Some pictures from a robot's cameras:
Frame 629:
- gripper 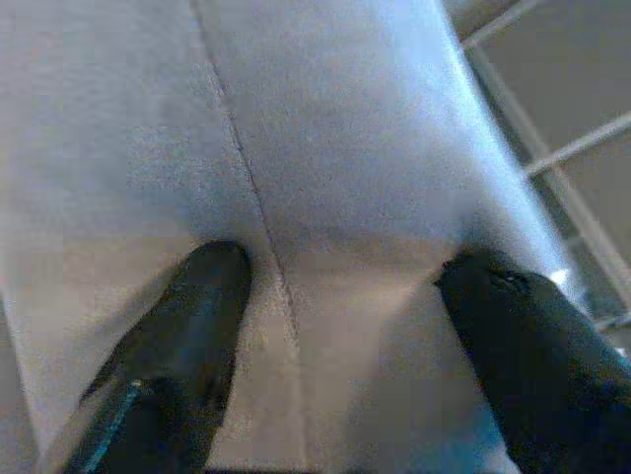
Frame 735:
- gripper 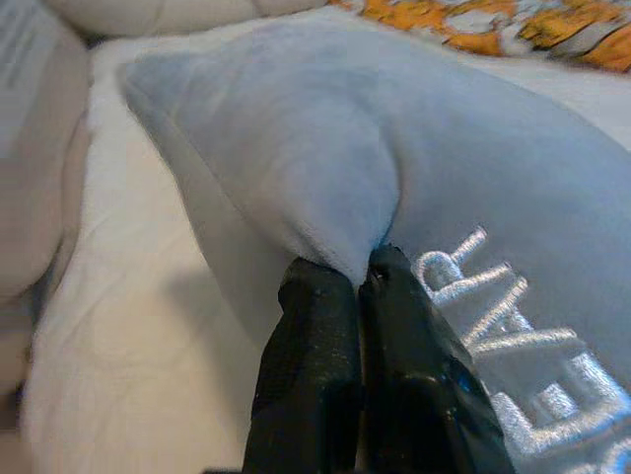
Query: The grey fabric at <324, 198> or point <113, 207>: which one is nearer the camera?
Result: grey fabric at <324, 198>
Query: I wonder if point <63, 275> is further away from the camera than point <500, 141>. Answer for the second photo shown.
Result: Yes
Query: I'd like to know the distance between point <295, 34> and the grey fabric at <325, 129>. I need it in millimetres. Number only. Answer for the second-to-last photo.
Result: 20
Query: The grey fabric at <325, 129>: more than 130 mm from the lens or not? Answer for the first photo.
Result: No
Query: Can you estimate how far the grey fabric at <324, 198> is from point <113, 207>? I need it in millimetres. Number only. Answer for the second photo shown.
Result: 478
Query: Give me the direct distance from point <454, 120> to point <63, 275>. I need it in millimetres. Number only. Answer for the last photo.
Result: 418
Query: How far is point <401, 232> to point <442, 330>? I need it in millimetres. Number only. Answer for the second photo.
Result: 44
